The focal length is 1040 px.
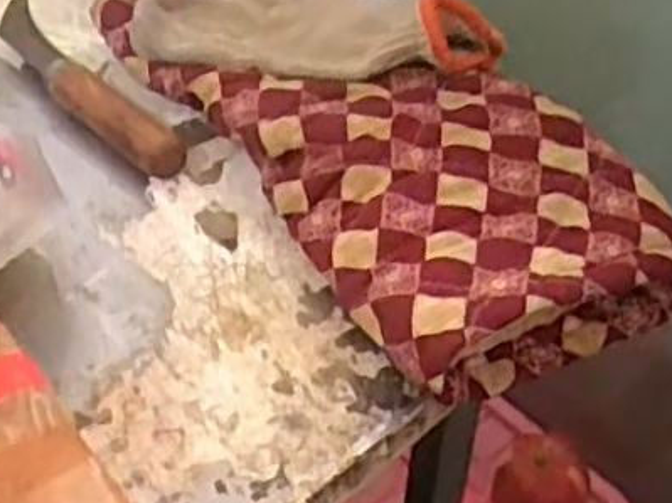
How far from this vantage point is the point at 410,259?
1.420 ft

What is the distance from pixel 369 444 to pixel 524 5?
0.50 metres

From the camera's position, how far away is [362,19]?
0.57 metres

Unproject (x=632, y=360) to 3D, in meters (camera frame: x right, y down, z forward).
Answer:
(0.231, 0.085, 0.822)

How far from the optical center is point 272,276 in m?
0.48

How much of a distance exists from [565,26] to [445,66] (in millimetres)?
300

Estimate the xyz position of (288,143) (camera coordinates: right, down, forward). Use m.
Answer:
(-0.022, -0.051, 0.491)

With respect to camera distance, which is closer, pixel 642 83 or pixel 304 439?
pixel 304 439

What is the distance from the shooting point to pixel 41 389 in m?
0.37

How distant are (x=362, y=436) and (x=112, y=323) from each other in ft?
0.42

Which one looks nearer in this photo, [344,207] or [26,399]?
[26,399]

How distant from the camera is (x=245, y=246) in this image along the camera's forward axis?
49.5cm

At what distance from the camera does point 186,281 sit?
1.569 feet

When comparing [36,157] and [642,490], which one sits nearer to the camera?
[36,157]

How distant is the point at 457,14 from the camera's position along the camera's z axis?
53.4cm

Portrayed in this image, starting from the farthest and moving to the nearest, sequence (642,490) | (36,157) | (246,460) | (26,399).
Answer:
(642,490), (36,157), (246,460), (26,399)

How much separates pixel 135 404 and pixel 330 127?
0.16 metres

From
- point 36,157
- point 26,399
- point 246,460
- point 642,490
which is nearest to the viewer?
point 26,399

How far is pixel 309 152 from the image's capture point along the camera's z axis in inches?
19.01

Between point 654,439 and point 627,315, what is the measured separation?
42.9 cm

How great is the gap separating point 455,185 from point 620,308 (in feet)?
0.30

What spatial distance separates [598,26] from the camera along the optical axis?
766mm

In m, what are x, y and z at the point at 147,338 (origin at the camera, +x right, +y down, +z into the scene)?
(-0.082, 0.038, 0.454)
